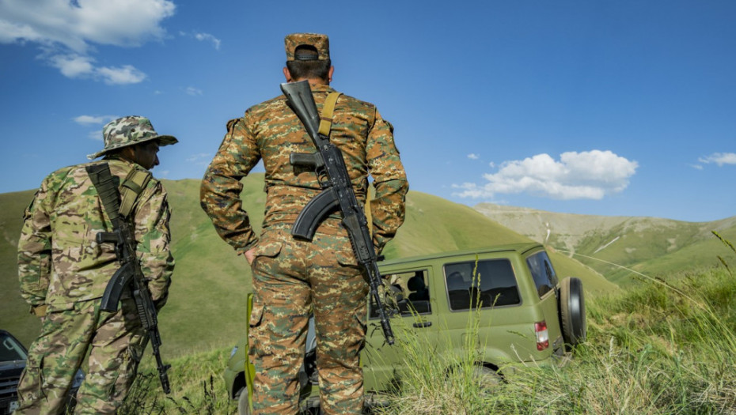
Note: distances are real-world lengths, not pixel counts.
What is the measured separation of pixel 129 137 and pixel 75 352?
4.61ft

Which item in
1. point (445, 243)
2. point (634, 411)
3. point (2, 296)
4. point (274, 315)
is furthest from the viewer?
point (445, 243)

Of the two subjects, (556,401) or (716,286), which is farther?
(716,286)

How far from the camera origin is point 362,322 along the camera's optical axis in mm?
2629

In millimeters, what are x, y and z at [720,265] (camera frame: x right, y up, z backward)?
(5196, -863, -7172)

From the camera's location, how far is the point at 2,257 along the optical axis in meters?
26.2

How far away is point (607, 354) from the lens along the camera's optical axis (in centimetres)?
268

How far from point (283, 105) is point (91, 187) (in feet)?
4.61

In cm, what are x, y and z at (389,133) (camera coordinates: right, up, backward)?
(13, 43, -284)

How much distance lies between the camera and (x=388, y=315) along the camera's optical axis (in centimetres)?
294

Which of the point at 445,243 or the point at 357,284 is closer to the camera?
the point at 357,284

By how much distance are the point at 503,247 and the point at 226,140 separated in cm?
328

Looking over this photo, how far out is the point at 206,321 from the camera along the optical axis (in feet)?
76.5

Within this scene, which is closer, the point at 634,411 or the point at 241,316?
the point at 634,411

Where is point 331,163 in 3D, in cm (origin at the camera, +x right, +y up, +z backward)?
(-19, 24, -260)

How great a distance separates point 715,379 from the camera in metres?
2.10

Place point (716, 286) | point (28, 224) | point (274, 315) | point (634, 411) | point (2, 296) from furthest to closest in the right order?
point (2, 296), point (716, 286), point (28, 224), point (274, 315), point (634, 411)

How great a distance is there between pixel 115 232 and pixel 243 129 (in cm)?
109

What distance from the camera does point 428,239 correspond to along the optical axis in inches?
1527

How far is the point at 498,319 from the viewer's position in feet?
15.5

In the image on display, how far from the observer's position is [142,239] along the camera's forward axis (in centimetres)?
308

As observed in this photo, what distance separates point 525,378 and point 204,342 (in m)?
20.7

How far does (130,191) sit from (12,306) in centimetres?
2474
